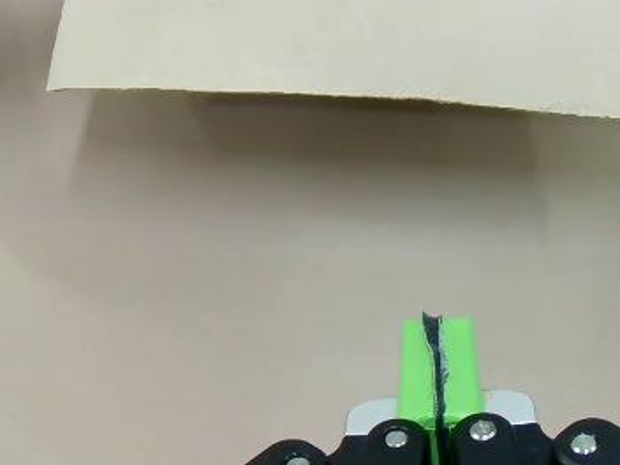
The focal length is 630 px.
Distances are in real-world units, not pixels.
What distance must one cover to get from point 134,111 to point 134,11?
96 mm

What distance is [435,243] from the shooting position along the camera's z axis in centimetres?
35.2

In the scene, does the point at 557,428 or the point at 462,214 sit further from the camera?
the point at 462,214

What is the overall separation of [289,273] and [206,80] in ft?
0.381

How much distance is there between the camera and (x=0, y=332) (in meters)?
0.355

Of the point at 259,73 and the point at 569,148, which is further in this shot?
the point at 569,148

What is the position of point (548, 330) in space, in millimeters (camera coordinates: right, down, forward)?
(129, 55, 329)

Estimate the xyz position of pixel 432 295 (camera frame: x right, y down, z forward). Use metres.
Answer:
(0.066, 0.035, 0.342)

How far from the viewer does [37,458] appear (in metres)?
0.328

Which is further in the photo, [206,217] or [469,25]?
[206,217]

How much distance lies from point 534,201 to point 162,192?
221 millimetres

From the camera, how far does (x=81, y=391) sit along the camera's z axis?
339 mm

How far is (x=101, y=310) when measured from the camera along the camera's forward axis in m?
0.355

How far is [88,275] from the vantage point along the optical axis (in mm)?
363

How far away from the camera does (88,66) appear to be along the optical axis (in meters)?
0.312

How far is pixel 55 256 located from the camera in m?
0.368

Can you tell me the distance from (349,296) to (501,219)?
9.8 centimetres

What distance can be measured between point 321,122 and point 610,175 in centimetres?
18.1

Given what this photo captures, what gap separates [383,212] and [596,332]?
139 millimetres

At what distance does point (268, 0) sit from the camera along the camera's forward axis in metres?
0.304

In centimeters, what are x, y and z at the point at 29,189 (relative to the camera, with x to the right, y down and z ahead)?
(-18.3, -2.6, 38.6)
